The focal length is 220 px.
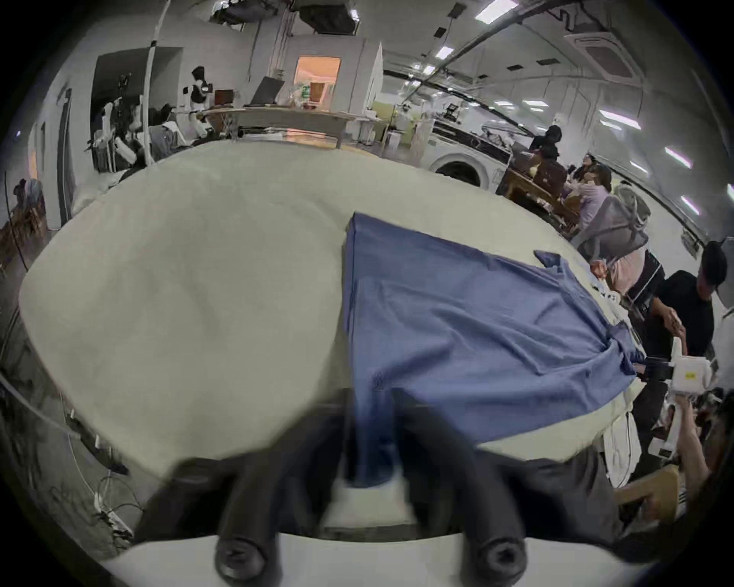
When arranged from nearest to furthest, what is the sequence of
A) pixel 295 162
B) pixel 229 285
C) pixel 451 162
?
pixel 229 285 < pixel 295 162 < pixel 451 162

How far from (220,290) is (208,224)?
0.451 ft

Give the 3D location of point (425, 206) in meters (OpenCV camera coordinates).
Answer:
(0.131, -0.200, 0.457)

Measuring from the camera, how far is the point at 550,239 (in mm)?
681

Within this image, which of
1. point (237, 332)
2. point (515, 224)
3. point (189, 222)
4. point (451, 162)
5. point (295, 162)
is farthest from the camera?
point (451, 162)

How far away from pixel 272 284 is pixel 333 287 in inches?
2.40

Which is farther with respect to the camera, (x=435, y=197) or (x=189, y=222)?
(x=435, y=197)

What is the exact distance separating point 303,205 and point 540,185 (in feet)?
5.70

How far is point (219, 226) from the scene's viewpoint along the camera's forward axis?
0.24 metres

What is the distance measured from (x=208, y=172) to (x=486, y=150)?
57.80 inches

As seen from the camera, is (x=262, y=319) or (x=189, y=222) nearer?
(x=262, y=319)

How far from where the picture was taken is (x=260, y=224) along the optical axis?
0.855 ft

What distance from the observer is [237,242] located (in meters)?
0.23

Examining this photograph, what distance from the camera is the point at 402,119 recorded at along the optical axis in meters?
5.02

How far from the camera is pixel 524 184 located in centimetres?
114.5

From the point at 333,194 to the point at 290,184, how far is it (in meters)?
0.09

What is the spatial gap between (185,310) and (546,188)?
6.330 ft

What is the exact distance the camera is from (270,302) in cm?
18.6

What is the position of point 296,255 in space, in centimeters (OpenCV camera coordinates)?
(-8.0, -4.4, 23.4)

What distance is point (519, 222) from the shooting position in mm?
671

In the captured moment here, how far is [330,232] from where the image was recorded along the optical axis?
282mm

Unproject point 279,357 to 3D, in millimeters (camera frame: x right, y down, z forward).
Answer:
(-68, 49, 155)

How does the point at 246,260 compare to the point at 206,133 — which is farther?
the point at 206,133
